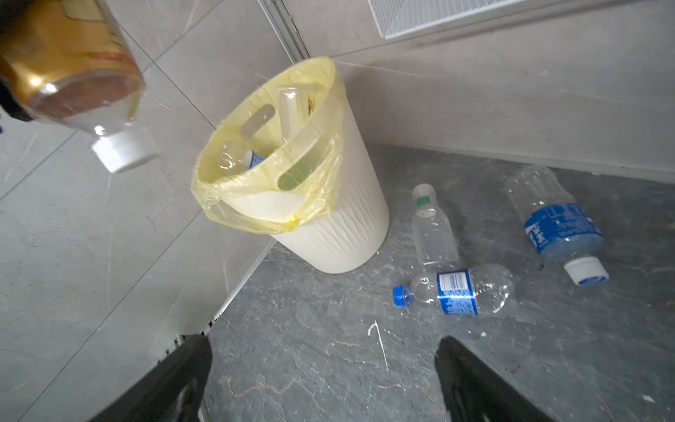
If the blue cap at <402, 293> and the blue-labelled bottle at <566, 236> traded places, would the blue cap at <402, 293> end up to the right or left of the blue-labelled bottle at <566, 236>?
a. right
b. left
-> a
Suppose a hand passes sideways just in front of the lens, blocking the blue-labelled bottle at <566, 236> later than the blue cap at <402, 293>. From which side, right or left, did it enter?
a. right
b. left
-> b
